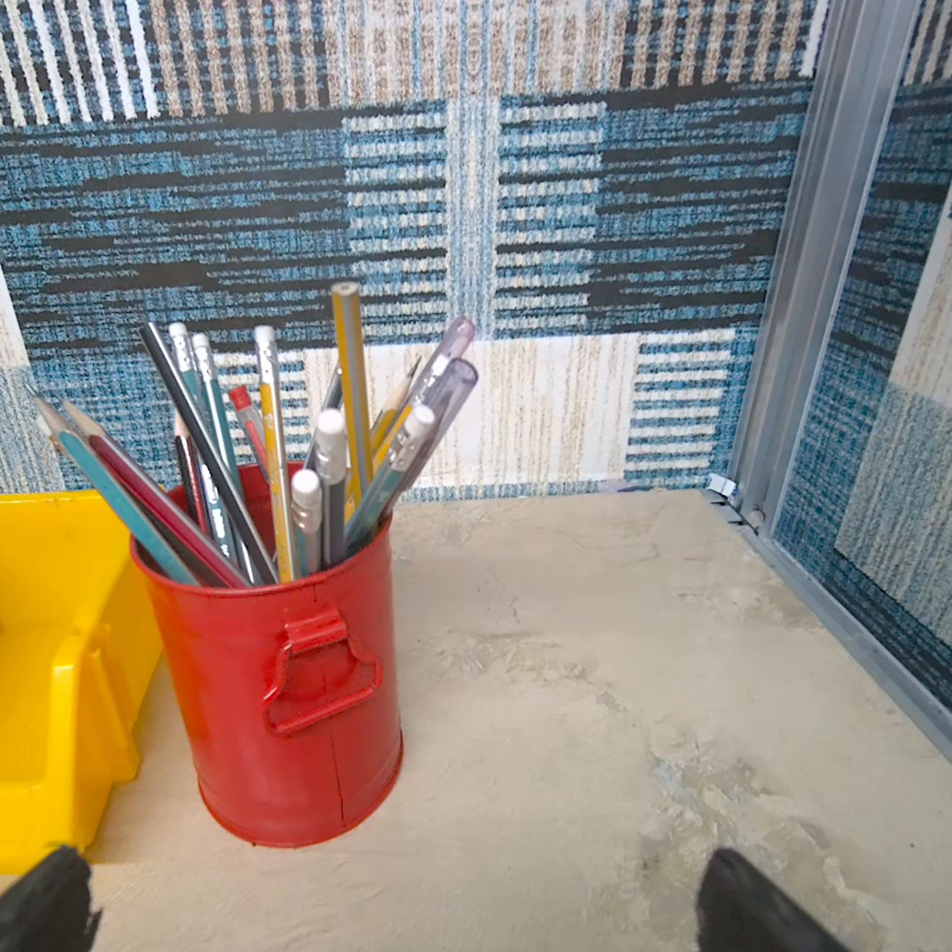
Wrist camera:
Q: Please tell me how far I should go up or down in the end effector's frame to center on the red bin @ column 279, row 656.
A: 1.3 in down.
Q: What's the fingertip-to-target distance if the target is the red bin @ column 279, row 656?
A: 4.4 in.
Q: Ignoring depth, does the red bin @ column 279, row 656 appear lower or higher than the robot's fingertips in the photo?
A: Higher.
